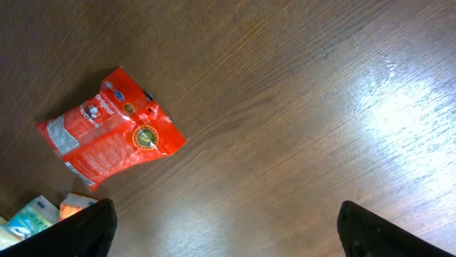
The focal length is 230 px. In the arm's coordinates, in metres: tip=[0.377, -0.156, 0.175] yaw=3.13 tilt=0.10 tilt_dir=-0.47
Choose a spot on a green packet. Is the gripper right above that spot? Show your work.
Green packet: at (37, 217)
Where the gripper would land: (240, 98)
Error right in the image: about -0.292 m
Error up in the image: about -0.179 m
Image right, in the arm's axes = (cos(yaw), sin(yaw)) = (cos(3.13), sin(3.13)) = (-1.000, 0.012)
Image up, in the arm's axes = (-sin(yaw), cos(yaw)) = (-0.012, -1.000)
Move = error right * image right + error up * image up = -0.292 * (-1.000, 0.012) + (-0.179) * (-0.012, -1.000) = (0.294, 0.175) m
Target = tip + move = (0.377, -0.156) + (0.294, 0.175) = (0.671, 0.019) m
Distance to move = sqrt(0.294^2 + 0.175^2) = 0.342 m
Lined up (within 0.02 m)? 0.342 >= 0.02, so no
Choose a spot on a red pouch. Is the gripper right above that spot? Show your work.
Red pouch: at (116, 133)
Where the gripper would land: (240, 98)
Error right in the image: about -0.135 m
Error up in the image: about -0.033 m
Image right, in the arm's axes = (cos(yaw), sin(yaw)) = (cos(3.13), sin(3.13)) = (-1.000, 0.012)
Image up, in the arm's axes = (-sin(yaw), cos(yaw)) = (-0.012, -1.000)
Move = error right * image right + error up * image up = -0.135 * (-1.000, 0.012) + (-0.033) * (-0.012, -1.000) = (0.135, 0.031) m
Target = tip + move = (0.377, -0.156) + (0.135, 0.031) = (0.512, -0.125) m
Distance to move = sqrt(0.135^2 + 0.031^2) = 0.139 m
Lined up (within 0.02 m)? 0.139 >= 0.02, so no
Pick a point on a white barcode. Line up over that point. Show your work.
White barcode: at (87, 181)
Where the gripper would land: (240, 98)
Error right in the image: about -0.191 m
Error up in the image: about -0.105 m
Image right, in the arm's axes = (cos(yaw), sin(yaw)) = (cos(3.13), sin(3.13)) = (-1.000, 0.012)
Image up, in the arm's axes = (-sin(yaw), cos(yaw)) = (-0.012, -1.000)
Move = error right * image right + error up * image up = -0.191 * (-1.000, 0.012) + (-0.105) * (-0.012, -1.000) = (0.192, 0.103) m
Target = tip + move = (0.377, -0.156) + (0.192, 0.103) = (0.569, -0.053) m
Distance to move = sqrt(0.192^2 + 0.103^2) = 0.218 m
Lined up to begin with (within 0.02 m)? 0.218 >= 0.02, so no
